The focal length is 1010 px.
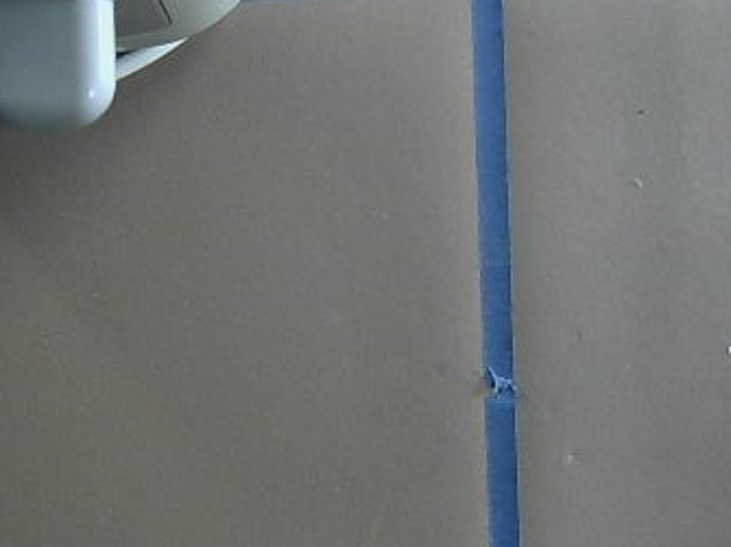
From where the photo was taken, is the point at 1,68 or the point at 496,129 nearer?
the point at 1,68

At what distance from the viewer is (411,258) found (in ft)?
1.100

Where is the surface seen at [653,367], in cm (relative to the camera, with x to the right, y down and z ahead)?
(9.5, 3.1, 34.5)

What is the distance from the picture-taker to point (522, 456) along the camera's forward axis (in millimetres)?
342

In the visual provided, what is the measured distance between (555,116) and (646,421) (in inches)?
4.17

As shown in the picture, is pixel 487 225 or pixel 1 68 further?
pixel 487 225

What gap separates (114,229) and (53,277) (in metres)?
0.026

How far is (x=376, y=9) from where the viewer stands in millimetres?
330

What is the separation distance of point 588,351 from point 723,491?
67mm

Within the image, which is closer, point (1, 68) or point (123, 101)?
point (1, 68)

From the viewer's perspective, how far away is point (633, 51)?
0.338m

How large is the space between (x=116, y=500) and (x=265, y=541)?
5.2 centimetres

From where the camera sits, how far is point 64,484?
1.080 ft

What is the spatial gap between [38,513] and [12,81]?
0.611 ft

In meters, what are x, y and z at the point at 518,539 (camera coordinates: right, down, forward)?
(0.051, 0.090, 0.344)

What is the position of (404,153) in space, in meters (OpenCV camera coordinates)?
(0.013, -0.039, 0.333)

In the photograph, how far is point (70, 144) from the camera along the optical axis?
323mm

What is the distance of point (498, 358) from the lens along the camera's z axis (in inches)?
13.38

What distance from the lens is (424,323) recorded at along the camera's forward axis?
33.7 centimetres

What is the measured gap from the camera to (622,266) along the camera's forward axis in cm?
34.2
